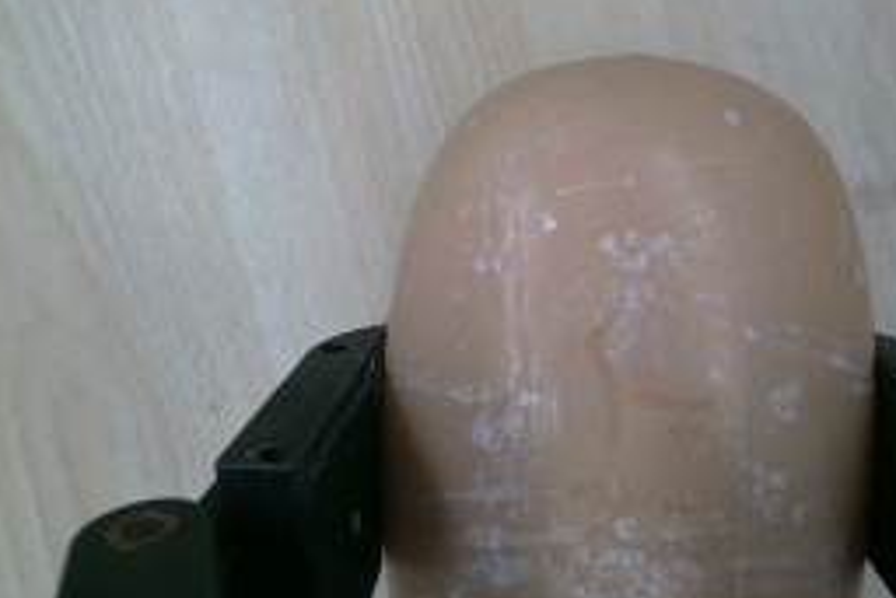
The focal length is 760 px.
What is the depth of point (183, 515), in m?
0.067
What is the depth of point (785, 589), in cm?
7.5
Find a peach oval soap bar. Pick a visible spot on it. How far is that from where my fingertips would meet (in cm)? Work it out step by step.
Where the fingertips would meet: pixel (601, 365), depth: about 11.2 cm
Peach oval soap bar: pixel (628, 410), depth: about 7.2 cm
Ahead = object depth - fingertip depth = 7.2 - 11.2 = -4.0 cm
Right of the fingertips: about -0.1 cm
Down from the fingertips: about 0.2 cm
Total distance = sqrt(ahead^2 + right^2 + down^2) = sqrt((-4.0)^2 + (-0.1)^2 + 0.2^2) = 4.0 cm
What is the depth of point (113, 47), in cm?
13.3
